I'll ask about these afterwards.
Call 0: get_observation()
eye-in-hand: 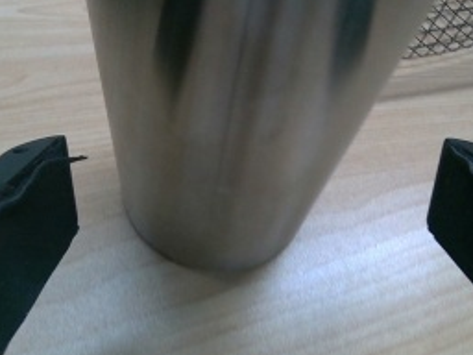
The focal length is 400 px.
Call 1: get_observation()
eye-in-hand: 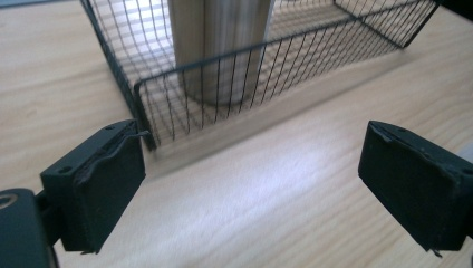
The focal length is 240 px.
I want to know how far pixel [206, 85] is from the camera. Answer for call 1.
22.3 cm.
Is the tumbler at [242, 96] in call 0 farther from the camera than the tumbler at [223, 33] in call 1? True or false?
False.
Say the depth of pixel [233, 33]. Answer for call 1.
18.2 cm.
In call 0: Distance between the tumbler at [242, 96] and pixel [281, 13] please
2.2 cm.
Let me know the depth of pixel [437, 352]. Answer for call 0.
16.4 cm.
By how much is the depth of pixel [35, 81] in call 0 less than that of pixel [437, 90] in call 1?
8.2 cm.
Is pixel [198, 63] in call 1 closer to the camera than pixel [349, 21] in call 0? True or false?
False.
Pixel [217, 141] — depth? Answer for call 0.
10.1 cm.
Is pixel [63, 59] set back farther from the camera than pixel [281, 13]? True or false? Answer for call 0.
True.
